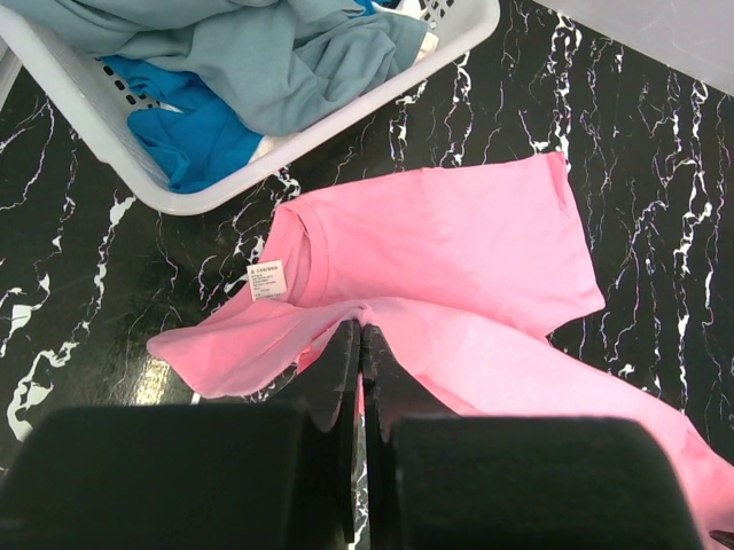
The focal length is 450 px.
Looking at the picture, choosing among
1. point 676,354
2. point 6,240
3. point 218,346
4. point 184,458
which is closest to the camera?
point 184,458

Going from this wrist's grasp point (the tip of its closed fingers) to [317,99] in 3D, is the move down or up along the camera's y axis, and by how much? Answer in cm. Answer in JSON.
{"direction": "up", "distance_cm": 15.8}

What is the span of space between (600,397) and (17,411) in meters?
0.505

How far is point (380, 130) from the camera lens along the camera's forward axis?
0.455 m

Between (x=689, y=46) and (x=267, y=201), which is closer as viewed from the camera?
(x=267, y=201)

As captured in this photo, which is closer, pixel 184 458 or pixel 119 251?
pixel 184 458

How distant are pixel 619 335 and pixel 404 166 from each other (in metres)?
0.301

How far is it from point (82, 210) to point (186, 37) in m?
0.164

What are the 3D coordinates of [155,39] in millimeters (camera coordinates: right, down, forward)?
(-164, -185, 341)

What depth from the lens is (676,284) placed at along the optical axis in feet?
1.724

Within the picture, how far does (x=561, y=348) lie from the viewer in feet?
1.533

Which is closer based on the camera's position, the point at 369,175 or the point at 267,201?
the point at 267,201

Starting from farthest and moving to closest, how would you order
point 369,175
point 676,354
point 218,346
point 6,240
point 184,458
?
point 676,354 > point 369,175 > point 6,240 > point 218,346 > point 184,458

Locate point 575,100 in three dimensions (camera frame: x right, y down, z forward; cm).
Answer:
(24.8, -21.6, 53.3)

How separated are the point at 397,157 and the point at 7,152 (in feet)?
1.105

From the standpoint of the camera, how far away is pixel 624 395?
449 millimetres

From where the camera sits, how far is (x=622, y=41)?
1.877ft

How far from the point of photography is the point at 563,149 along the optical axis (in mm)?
516

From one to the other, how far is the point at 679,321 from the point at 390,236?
0.364 m

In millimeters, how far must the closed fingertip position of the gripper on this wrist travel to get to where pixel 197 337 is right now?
219

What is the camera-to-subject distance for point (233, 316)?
364mm

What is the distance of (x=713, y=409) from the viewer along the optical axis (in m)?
0.508

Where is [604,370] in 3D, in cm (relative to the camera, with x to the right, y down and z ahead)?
(25.4, 9.8, 47.7)

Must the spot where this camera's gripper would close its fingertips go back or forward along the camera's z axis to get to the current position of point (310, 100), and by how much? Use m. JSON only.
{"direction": "forward", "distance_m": 0.197}

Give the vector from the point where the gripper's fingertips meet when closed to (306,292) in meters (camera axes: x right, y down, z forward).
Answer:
(-0.053, -0.007, 0.247)

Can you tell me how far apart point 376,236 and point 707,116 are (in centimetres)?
50.7

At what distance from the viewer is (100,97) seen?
328 millimetres
